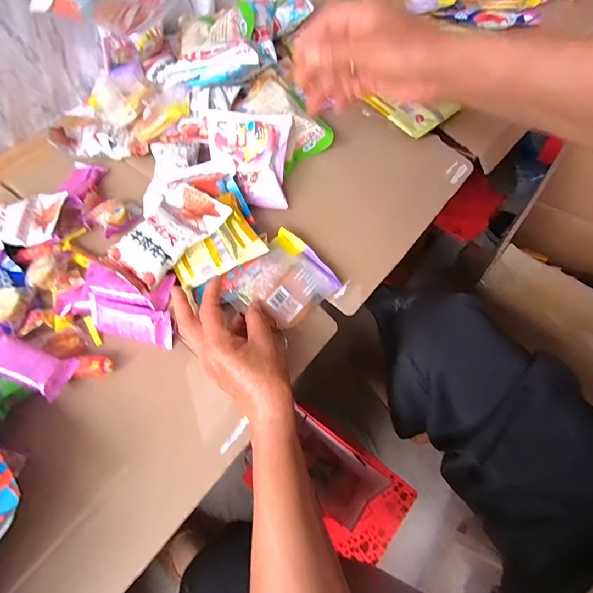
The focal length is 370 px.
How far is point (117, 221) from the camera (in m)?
0.474
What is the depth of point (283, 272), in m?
0.403
